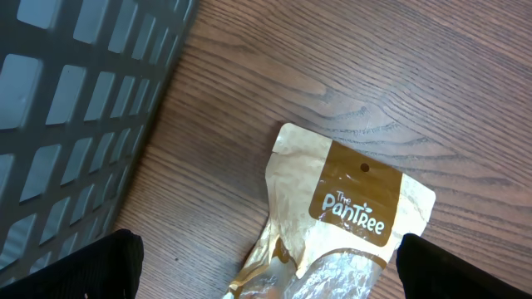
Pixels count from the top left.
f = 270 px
Give me the fingertip distance to the brown pouch near x=349, y=217. Answer in centimetres.
Answer:
Approximately 13.2 centimeters
